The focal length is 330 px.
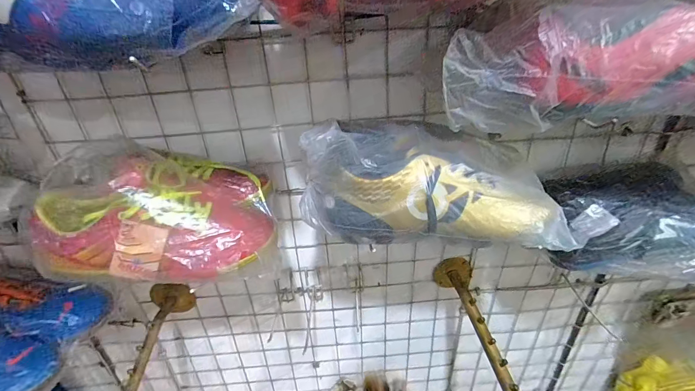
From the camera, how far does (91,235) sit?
0.992 ft

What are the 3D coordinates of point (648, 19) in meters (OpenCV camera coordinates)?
(0.234, -0.137, 0.255)

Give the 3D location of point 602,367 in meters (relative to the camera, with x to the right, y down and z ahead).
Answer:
(0.594, 0.401, 0.763)

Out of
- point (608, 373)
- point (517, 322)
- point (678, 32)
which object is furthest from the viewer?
point (608, 373)

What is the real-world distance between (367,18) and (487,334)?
1.503 feet

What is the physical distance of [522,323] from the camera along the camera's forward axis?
0.672m

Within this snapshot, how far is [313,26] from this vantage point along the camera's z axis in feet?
1.252

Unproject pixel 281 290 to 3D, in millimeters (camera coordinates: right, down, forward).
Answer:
(-115, 166, 572)

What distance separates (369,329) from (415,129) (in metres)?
0.458

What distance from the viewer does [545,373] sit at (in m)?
0.767

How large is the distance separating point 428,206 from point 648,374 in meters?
0.779

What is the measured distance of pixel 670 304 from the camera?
1.948 ft

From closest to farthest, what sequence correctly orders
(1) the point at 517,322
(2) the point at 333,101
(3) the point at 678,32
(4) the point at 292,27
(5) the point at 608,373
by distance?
(3) the point at 678,32
(4) the point at 292,27
(2) the point at 333,101
(1) the point at 517,322
(5) the point at 608,373

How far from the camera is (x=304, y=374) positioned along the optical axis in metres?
0.715

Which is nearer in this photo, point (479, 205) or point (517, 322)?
point (479, 205)

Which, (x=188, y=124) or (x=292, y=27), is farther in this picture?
(x=188, y=124)

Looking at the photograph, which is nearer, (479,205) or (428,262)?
(479,205)

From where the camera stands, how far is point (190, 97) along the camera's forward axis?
410 millimetres

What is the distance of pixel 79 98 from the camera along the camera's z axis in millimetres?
403

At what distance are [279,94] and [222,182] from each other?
0.133m

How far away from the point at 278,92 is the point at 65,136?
0.288m

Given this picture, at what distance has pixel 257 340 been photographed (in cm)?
65.5

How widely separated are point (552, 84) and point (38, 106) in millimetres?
570
